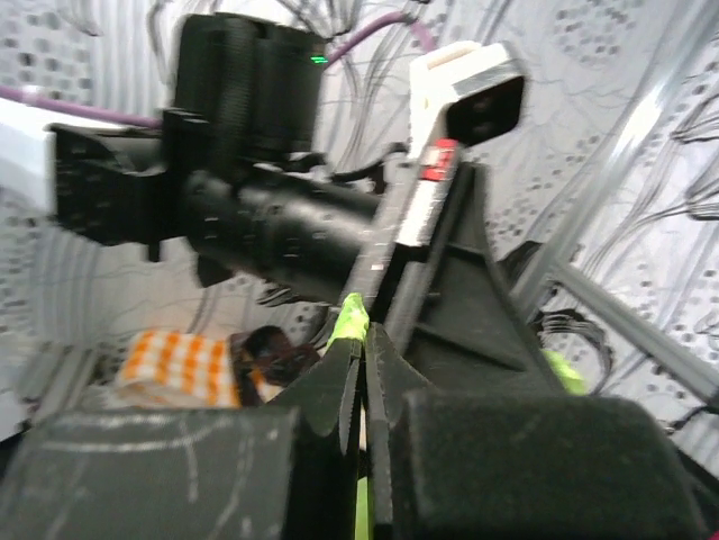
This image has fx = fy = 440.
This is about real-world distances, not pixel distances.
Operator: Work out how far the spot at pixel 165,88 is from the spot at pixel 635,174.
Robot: 30.7 inches
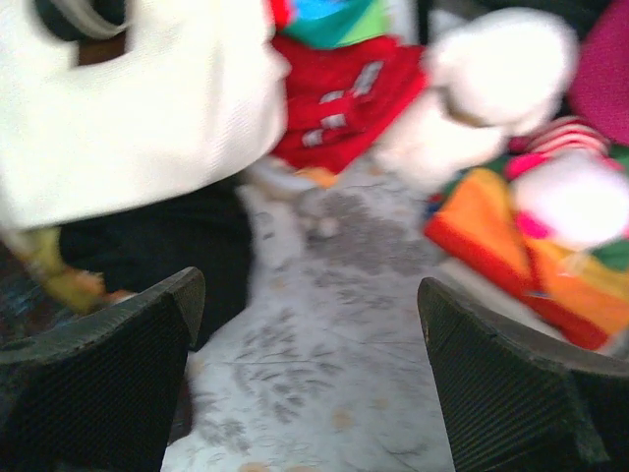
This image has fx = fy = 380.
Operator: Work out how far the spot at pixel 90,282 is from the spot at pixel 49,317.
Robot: 1.7 inches
